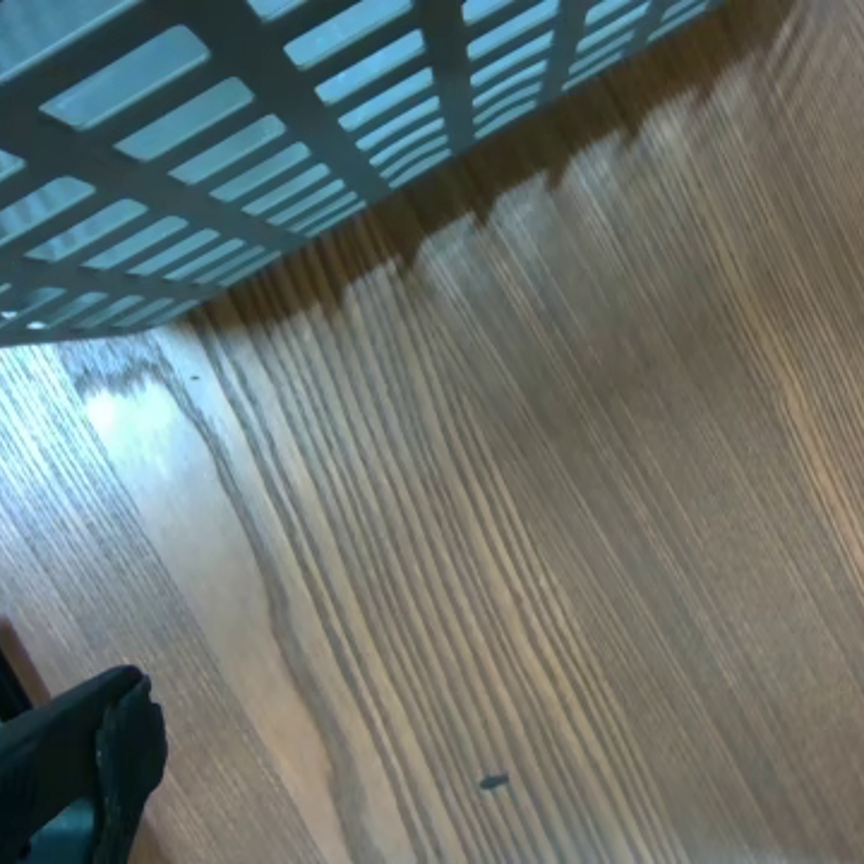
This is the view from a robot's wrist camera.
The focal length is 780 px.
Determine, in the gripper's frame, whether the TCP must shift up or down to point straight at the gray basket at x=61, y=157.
up
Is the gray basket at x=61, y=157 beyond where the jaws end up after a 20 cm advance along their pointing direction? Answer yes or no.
no
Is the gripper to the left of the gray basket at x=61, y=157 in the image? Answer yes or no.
no
